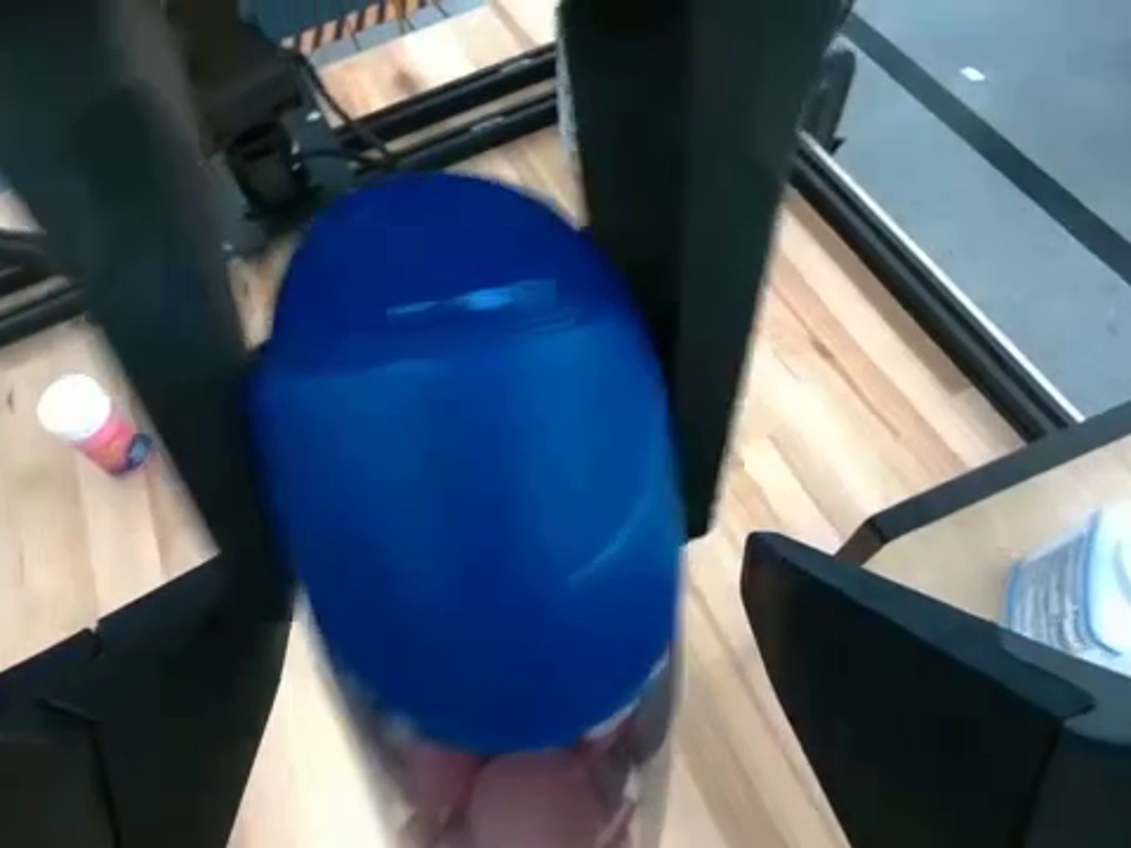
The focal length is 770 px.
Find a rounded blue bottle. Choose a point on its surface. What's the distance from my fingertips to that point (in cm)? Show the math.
Where the fingertips would meet: pixel (530, 560), depth ≈ 10.9 cm
Rounded blue bottle: pixel (465, 425), depth ≈ 6.4 cm
Forward = object depth - fingertip depth = 6.4 - 10.9 = -4.5 cm
Right of the fingertips ≈ -1.0 cm
Down from the fingertips ≈ -1.9 cm
Straight-line distance = sqrt(forward^2 + right^2 + down^2) = sqrt((-4.5)^2 + (-1.0)^2 + (-1.9)^2) = 5.0 cm
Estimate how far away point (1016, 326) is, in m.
1.45
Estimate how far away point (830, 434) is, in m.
0.48
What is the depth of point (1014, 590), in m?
0.28
